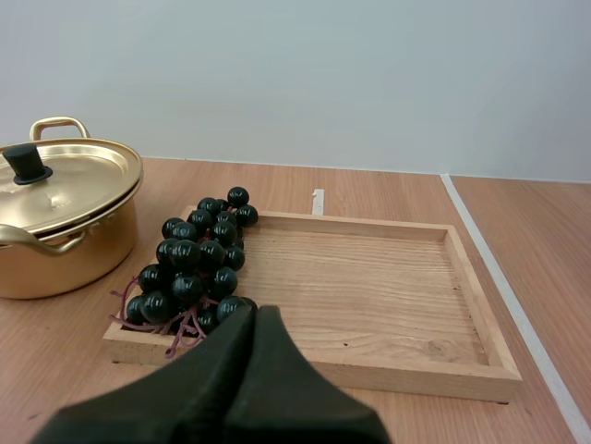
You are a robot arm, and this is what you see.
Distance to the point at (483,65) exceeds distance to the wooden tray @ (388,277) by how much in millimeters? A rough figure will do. 89 mm
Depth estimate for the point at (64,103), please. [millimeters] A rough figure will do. 460 mm
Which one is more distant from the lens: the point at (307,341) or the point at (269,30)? The point at (269,30)
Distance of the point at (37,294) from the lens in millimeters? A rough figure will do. 274 mm
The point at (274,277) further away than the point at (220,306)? Yes
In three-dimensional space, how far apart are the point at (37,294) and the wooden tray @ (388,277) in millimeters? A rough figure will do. 280 mm
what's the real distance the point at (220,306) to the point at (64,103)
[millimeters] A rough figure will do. 404 mm
